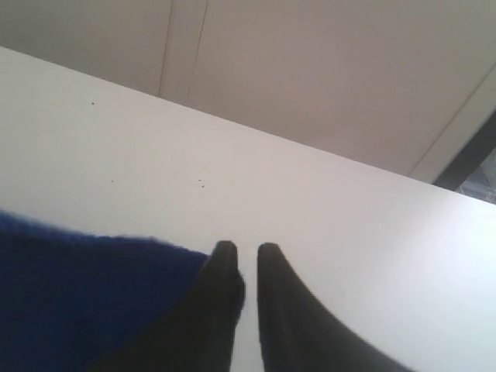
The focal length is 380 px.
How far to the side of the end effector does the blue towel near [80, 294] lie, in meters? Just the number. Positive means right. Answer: -0.086
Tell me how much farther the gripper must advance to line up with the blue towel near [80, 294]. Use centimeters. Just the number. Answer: 6.6
